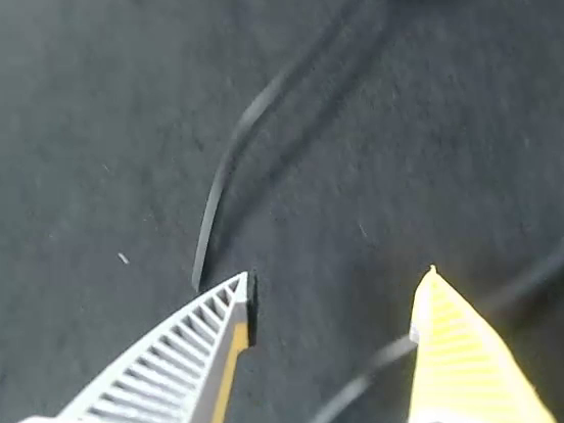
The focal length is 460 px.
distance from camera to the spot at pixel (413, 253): 15.4 cm
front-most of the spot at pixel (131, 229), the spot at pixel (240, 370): The spot at pixel (240, 370)
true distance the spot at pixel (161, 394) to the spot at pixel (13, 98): 21.6 cm
